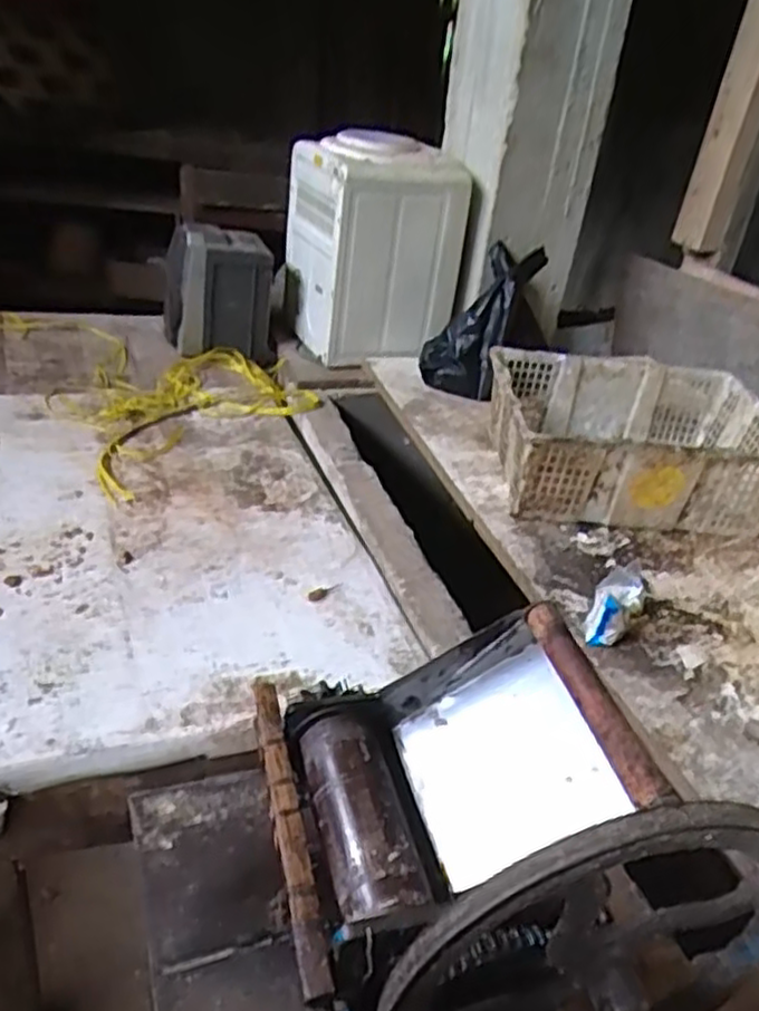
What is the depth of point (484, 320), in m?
1.571
